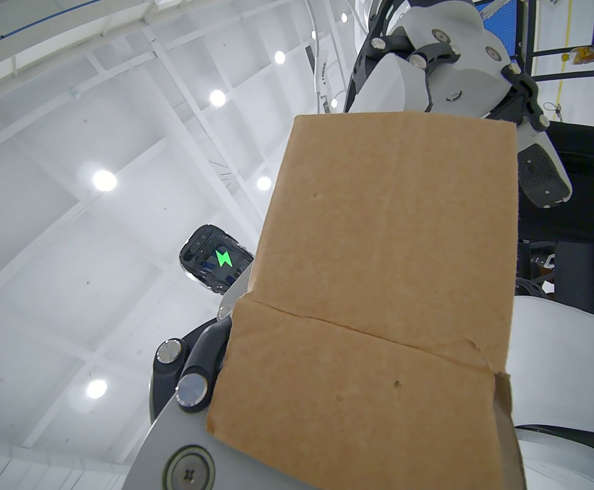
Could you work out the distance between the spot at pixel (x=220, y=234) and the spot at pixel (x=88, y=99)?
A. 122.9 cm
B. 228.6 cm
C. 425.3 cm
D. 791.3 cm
C.
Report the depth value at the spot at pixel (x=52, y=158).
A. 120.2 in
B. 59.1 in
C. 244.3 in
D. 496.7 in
A.
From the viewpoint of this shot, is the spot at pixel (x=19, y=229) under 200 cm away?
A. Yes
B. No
B.
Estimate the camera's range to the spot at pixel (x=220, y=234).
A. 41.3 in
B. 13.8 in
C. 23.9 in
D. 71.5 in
C.
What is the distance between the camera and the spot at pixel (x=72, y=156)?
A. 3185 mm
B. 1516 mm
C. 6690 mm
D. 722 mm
A.
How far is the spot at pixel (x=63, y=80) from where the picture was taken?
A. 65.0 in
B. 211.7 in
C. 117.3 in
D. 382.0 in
C.
